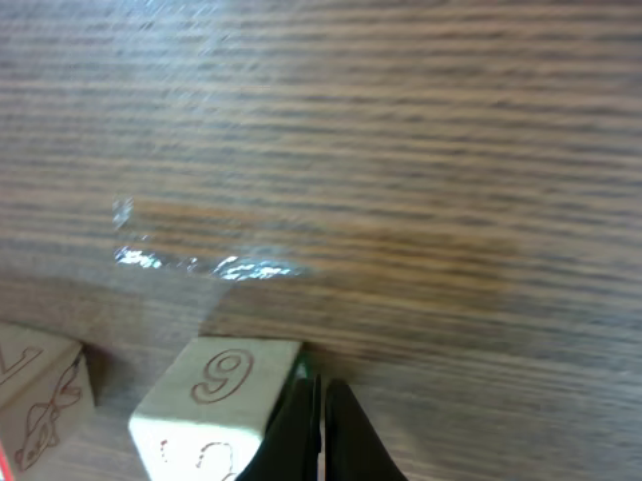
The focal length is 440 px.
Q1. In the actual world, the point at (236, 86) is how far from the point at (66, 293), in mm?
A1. That's roughly 78 millimetres.

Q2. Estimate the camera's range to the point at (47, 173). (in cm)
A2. Depth: 10.4 centimetres.

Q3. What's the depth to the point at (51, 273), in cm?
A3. Estimated at 11.7 centimetres.

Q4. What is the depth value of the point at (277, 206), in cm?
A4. Its depth is about 9.3 centimetres.

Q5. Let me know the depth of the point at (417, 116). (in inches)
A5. I'd say 3.1 inches.

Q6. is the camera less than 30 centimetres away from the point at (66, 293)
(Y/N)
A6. Y.

